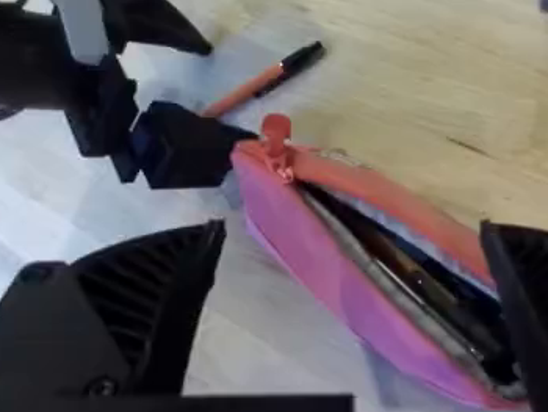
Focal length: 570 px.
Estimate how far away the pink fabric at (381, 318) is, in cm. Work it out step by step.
Real span ≈ 18.4 cm
Opposite edges: (238, 179), (470, 405)
Span in pixels = sqrt((470 - 238)^2 + (405 - 179)^2) = 324 px
Depth = focal length * real span / span in pixels = 570 * 18.4 / 324 = 32.4 cm
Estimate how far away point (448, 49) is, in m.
0.410
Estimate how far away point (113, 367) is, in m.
0.113
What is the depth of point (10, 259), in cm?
48.9
